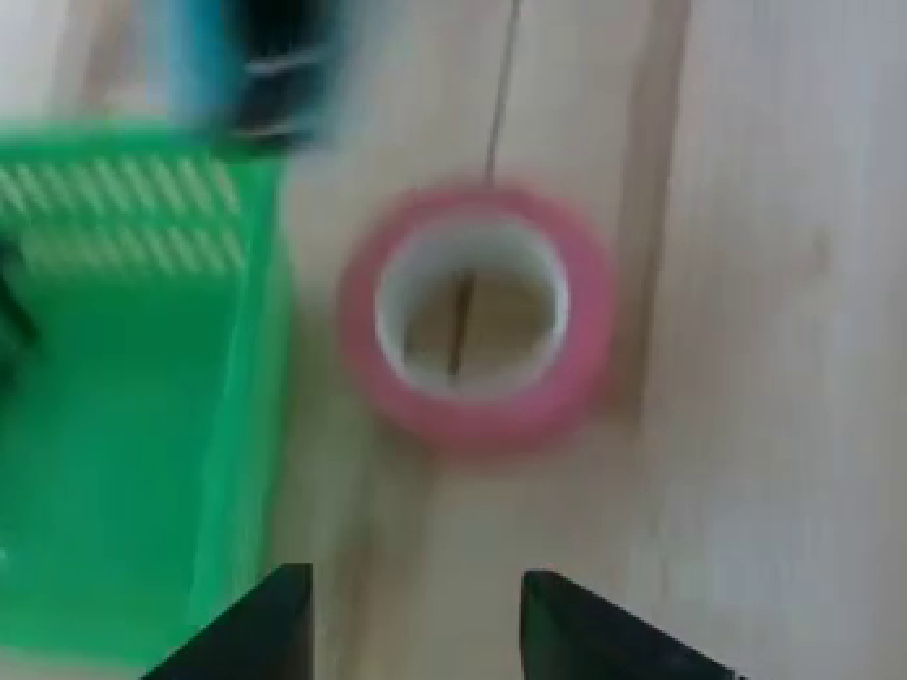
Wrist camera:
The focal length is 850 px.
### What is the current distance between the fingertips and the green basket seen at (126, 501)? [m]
0.131 metres

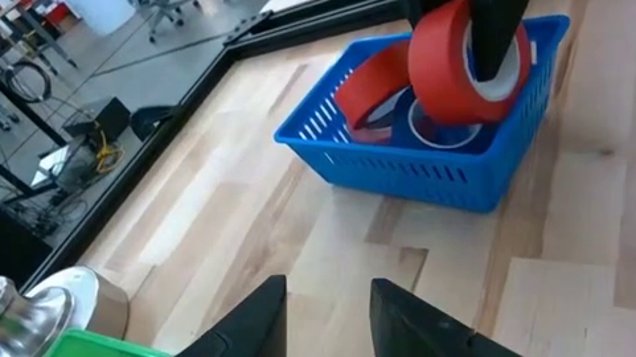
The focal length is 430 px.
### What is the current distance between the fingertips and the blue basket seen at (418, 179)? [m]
0.156 metres

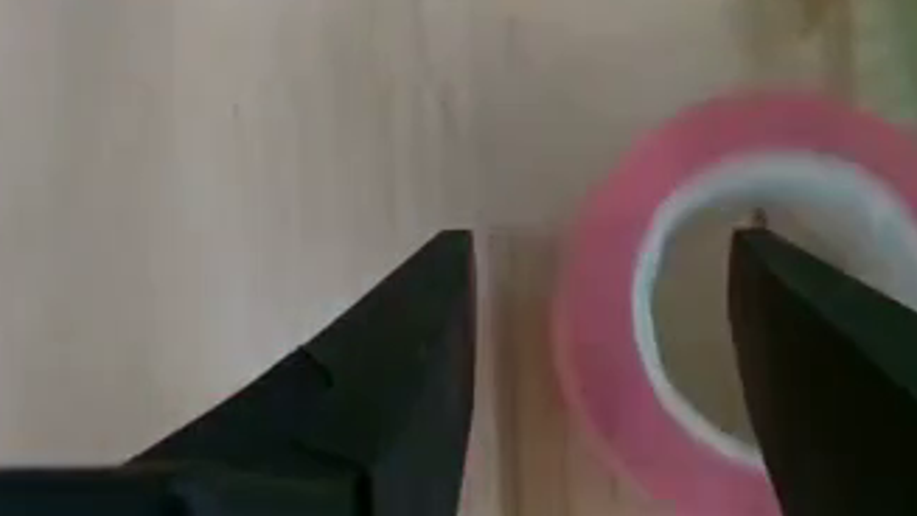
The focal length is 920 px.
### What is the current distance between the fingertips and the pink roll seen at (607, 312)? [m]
0.014 metres

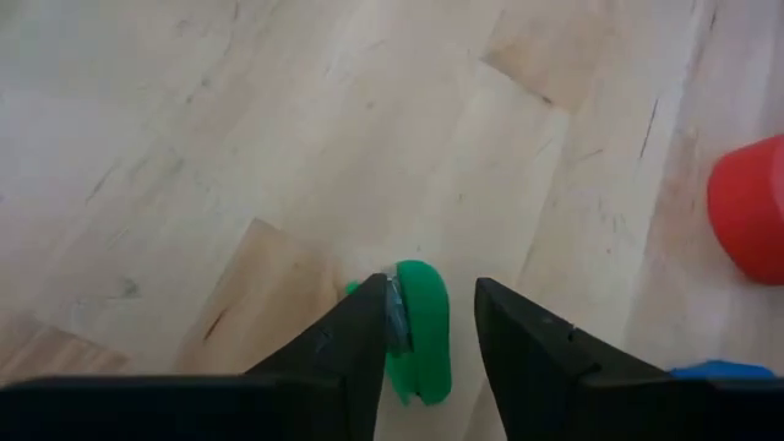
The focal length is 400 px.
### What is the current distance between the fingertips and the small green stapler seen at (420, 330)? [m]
0.010 metres

